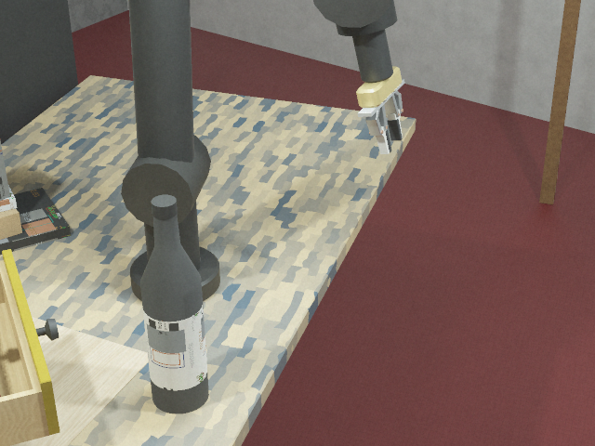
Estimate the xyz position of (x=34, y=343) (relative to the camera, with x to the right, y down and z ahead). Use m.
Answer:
(-0.299, 0.137, 1.186)

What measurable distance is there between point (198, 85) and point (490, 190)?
1.479m

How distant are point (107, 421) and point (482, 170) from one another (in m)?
2.703

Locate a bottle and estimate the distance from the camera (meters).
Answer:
(174, 318), 1.288 meters

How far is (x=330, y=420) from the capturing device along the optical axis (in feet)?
8.828

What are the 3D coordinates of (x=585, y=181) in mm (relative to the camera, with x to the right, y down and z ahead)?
(1042, -150, 3773)

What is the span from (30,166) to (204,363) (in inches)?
30.58

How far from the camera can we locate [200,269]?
1598mm

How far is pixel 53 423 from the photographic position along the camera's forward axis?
3.800 ft

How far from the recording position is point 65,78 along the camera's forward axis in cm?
232.6

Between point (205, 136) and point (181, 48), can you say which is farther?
point (205, 136)

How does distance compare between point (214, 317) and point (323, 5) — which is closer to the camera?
point (323, 5)

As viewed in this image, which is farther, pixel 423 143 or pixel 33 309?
pixel 423 143

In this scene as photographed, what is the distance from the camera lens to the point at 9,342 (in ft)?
4.296

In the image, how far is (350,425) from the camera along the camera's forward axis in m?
2.675

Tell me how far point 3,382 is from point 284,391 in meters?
1.601

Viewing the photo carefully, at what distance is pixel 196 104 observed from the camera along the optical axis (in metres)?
2.205

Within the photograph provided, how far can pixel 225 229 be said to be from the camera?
1.765 meters
